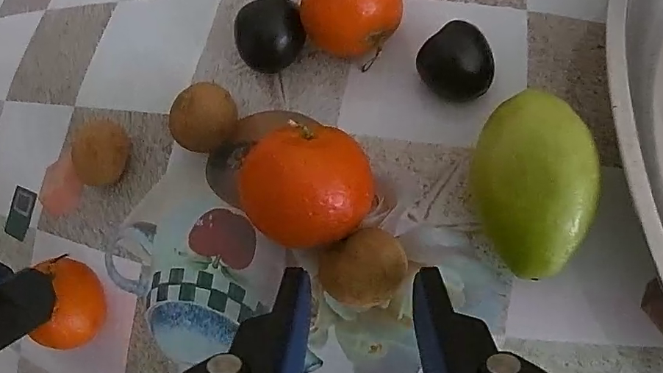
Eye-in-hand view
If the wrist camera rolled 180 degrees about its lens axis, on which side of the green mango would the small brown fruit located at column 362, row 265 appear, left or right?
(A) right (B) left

(A)

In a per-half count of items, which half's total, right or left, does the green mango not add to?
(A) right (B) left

(B)

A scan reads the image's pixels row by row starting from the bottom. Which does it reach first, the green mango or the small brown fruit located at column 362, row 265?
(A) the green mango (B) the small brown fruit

(B)

